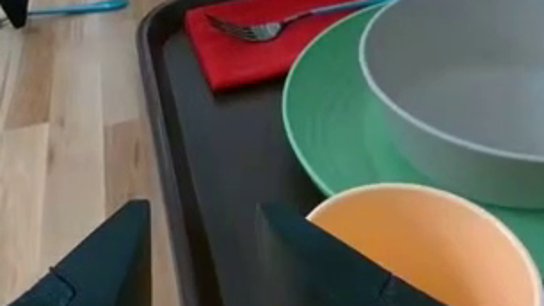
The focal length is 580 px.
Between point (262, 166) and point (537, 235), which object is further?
point (262, 166)

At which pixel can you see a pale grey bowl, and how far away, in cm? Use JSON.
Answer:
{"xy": [527, 89], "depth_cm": 41.5}

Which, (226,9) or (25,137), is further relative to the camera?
(226,9)

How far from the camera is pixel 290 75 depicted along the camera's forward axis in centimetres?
40.2

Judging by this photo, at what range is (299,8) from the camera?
523mm

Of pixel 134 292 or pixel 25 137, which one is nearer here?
pixel 134 292

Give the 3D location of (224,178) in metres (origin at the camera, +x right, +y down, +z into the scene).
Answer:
(-0.033, 0.017, 0.388)

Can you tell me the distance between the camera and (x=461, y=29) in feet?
1.362

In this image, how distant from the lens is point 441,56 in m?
0.421

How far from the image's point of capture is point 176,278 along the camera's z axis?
326 millimetres

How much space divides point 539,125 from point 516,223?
8.7 cm

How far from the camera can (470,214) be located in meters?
0.250

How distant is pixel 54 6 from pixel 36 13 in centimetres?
2.2

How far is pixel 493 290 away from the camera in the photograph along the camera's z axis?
10.02 inches

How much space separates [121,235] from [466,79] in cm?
37.8

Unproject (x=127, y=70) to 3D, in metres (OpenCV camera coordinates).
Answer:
(-0.127, -0.073, 0.490)

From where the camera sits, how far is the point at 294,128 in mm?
368

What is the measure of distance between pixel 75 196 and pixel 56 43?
21.2 cm
